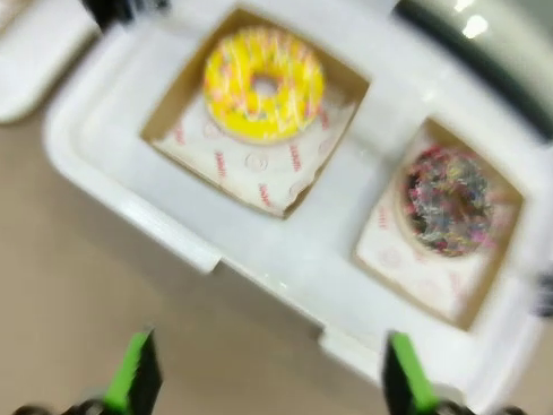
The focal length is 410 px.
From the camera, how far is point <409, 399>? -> 101mm
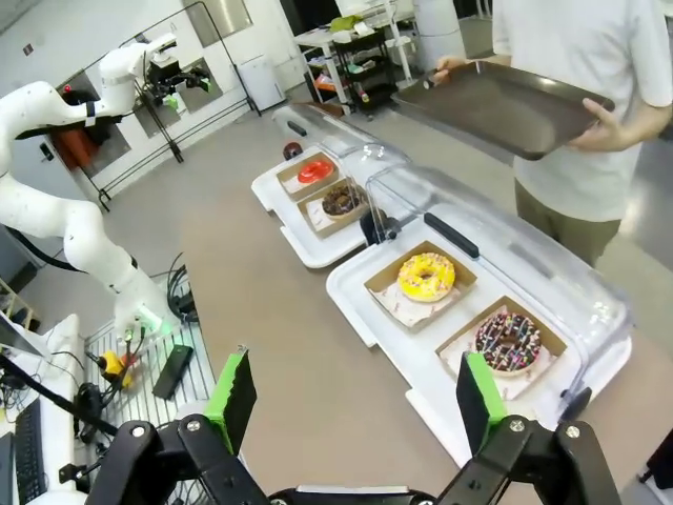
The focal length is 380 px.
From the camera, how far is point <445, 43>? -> 2881mm
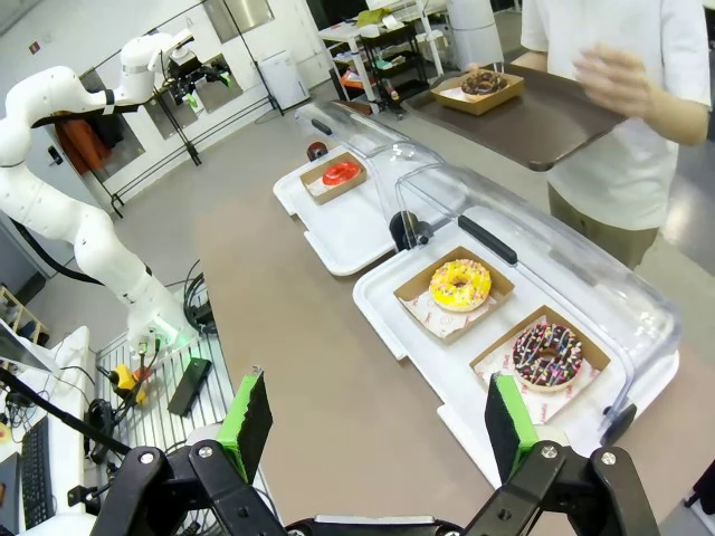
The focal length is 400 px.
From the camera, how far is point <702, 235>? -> 1437mm
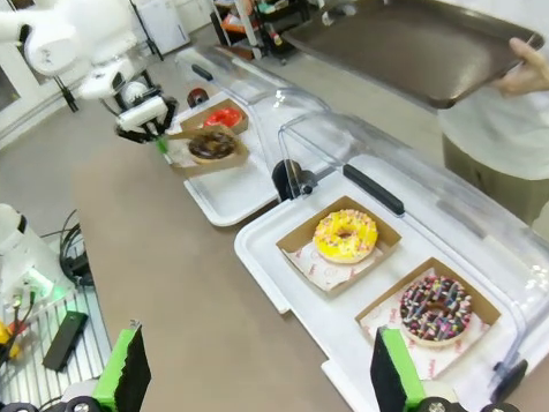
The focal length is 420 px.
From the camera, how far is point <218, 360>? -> 556mm
